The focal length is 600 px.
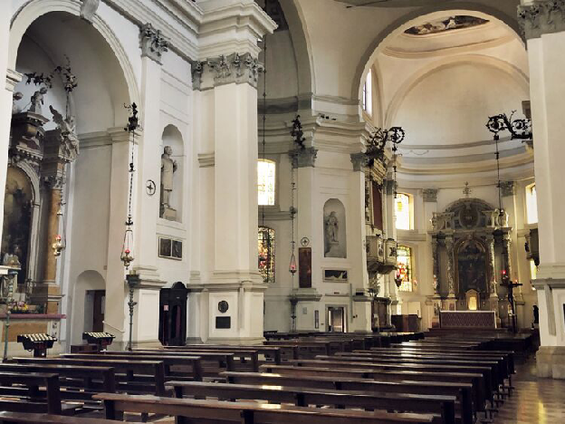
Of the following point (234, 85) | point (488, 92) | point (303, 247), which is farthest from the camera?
point (488, 92)

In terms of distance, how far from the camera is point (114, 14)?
13221 millimetres

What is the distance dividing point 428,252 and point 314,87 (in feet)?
41.1

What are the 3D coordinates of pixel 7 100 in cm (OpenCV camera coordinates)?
(-443, -180, 973)

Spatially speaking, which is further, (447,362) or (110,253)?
(110,253)

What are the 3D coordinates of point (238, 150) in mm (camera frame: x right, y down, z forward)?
(-1102, -1534, 15168)

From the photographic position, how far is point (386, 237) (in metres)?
26.7

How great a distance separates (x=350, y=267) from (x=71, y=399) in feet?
54.9

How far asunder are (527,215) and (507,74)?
7.02 metres

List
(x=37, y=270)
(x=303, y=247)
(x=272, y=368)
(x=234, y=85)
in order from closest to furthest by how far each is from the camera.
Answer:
1. (x=272, y=368)
2. (x=37, y=270)
3. (x=234, y=85)
4. (x=303, y=247)

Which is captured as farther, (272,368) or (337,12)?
(337,12)

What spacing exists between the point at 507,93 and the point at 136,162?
2287 cm

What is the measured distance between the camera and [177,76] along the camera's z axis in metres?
15.4

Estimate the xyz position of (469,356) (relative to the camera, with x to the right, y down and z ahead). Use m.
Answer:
(2.74, 2.11, 8.86)

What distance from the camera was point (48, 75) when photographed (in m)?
13.8

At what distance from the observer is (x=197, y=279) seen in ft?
49.8

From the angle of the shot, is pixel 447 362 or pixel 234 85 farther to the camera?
pixel 234 85

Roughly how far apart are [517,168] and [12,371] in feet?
91.5

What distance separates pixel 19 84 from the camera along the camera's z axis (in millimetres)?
13369

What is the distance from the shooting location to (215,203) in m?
15.3

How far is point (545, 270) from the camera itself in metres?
11.8

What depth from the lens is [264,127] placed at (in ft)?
74.2

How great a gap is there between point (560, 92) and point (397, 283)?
15673 millimetres
